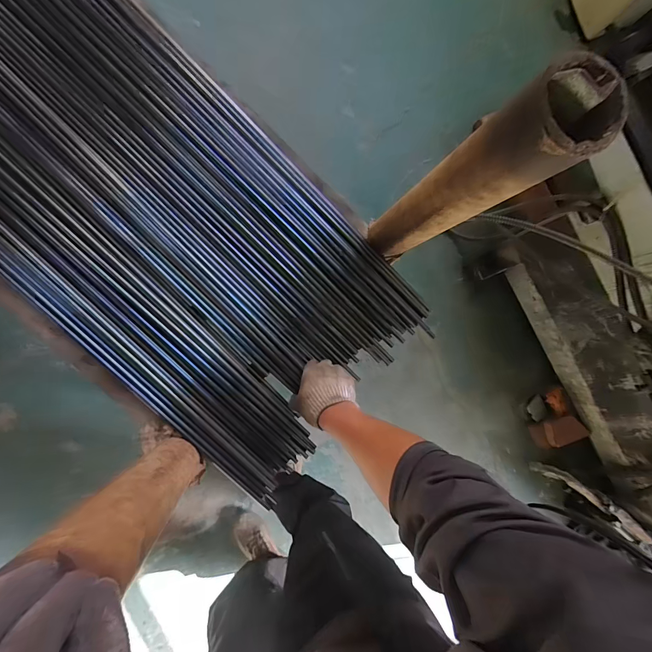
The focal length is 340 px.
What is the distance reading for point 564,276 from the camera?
1.260 meters

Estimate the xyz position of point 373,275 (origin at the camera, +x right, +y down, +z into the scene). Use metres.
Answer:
(0.100, -0.107, 0.728)

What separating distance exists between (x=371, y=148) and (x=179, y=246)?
1.009m

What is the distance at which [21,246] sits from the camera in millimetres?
613

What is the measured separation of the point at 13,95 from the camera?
632mm

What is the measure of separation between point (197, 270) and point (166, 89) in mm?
356

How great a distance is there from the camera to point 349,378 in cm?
63.2

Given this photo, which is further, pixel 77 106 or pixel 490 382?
pixel 490 382

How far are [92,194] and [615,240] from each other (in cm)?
143.3

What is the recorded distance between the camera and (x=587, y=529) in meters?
1.472

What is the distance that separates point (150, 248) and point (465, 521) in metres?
0.666

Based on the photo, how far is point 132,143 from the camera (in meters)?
0.657

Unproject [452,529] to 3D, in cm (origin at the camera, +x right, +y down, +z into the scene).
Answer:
(10.6, 17.1, 29.0)

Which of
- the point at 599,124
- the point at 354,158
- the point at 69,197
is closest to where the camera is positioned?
the point at 599,124

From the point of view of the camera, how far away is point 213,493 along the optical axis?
1183 mm

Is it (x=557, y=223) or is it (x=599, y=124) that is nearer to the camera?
(x=599, y=124)

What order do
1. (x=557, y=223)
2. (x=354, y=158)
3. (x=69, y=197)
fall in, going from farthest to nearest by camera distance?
(x=354, y=158), (x=557, y=223), (x=69, y=197)

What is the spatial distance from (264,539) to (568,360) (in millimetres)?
1283

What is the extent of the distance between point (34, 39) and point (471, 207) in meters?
0.850

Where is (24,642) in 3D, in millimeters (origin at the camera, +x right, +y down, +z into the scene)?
(-145, 153, 166)

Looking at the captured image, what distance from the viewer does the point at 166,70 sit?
67.0cm

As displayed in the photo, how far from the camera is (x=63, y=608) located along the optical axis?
18.3 centimetres
